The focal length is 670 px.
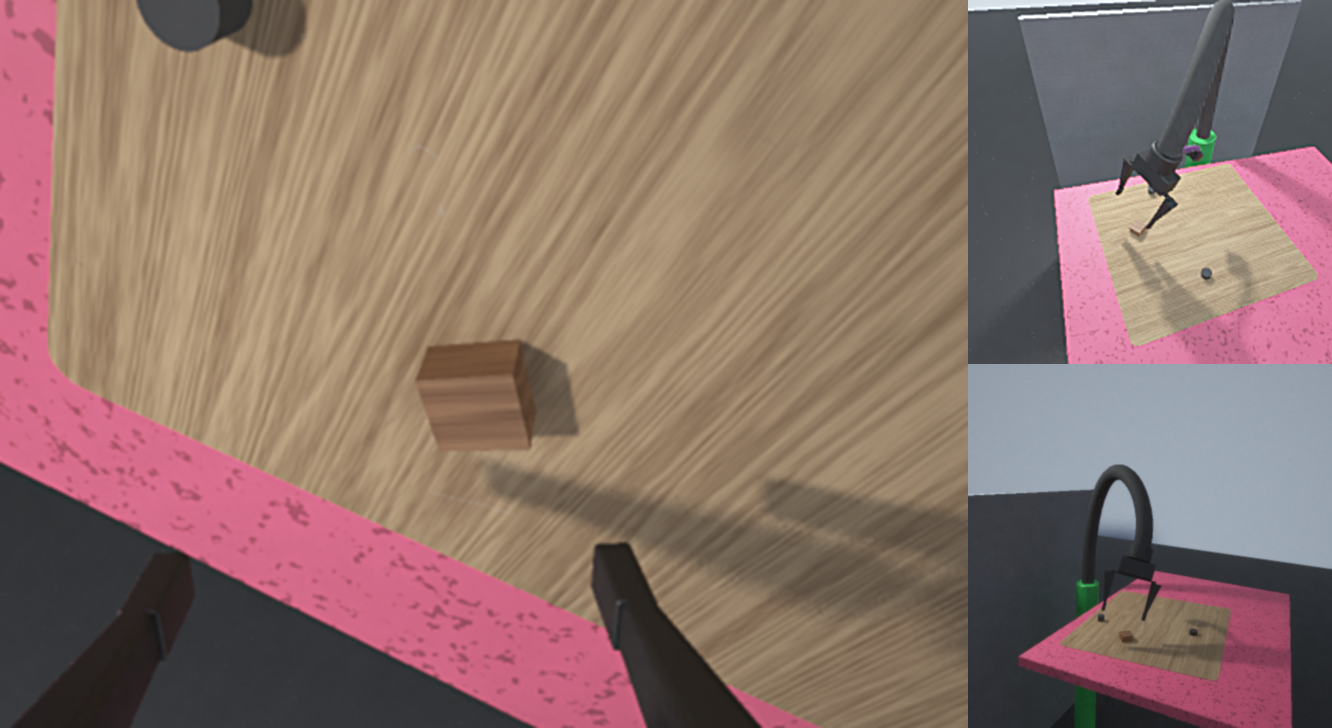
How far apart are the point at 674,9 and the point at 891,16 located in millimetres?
45

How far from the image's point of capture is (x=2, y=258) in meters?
0.24

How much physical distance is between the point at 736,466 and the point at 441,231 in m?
0.13

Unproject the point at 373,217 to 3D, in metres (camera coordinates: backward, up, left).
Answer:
(-0.200, 0.044, 0.033)

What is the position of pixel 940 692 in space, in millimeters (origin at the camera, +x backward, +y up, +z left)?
(-294, -133, -186)

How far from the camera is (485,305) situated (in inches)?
8.37

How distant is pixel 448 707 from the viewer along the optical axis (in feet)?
6.56

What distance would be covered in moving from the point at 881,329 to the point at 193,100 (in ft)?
0.68

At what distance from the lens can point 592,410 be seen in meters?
0.23

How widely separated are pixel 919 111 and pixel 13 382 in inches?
13.23

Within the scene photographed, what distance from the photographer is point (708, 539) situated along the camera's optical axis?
26.2cm

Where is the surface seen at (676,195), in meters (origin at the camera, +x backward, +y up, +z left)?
(-0.181, 0.045, -0.051)

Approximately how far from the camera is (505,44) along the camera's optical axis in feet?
0.54

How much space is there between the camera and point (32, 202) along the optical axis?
0.22 metres

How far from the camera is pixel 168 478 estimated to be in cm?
30.3

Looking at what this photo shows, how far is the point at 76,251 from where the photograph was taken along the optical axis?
0.743 ft
